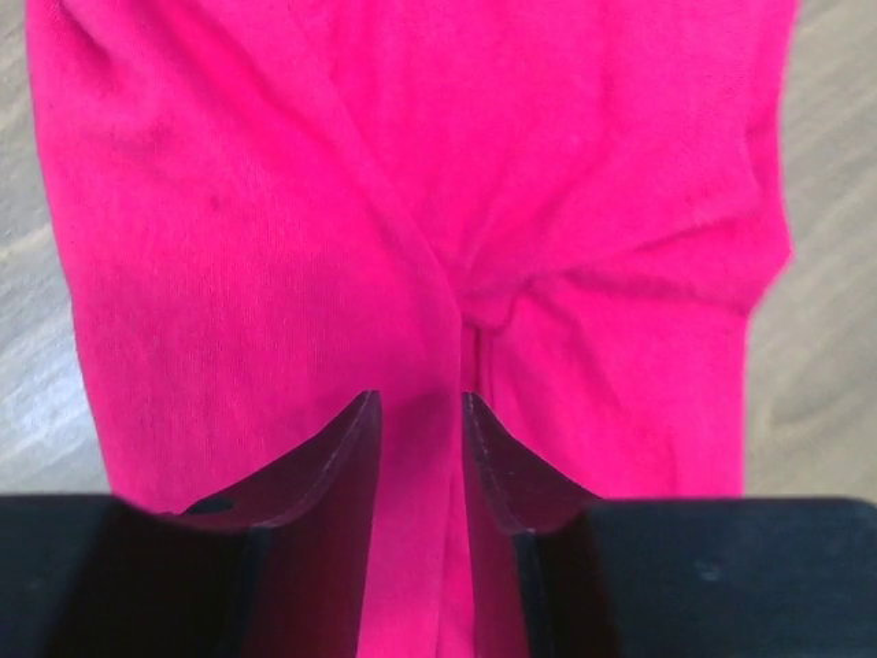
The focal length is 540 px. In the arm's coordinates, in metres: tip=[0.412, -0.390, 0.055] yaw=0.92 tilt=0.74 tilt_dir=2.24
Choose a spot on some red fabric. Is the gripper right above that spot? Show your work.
Red fabric: at (321, 202)
Where the gripper would land: (408, 385)
Gap right in the image ~ -0.025 m
Gap up in the image ~ 0.055 m
Image right, in the arm's axes = (cos(yaw), sin(yaw)) = (cos(0.92), sin(0.92)) = (0.606, 0.796)
Image up, in the arm's axes = (-sin(yaw), cos(yaw)) = (-0.796, 0.606)
Move = gap right * image right + gap up * image up = -0.025 * (0.606, 0.796) + 0.055 * (-0.796, 0.606) = (-0.059, 0.013) m
New position = tip + move = (0.412, -0.390) + (-0.059, 0.013) = (0.353, -0.377) m
Length of the move = sqrt((-0.059)**2 + 0.013**2) = 0.060 m
Lined up (within 0.02 m)? 0.060 >= 0.02, so no
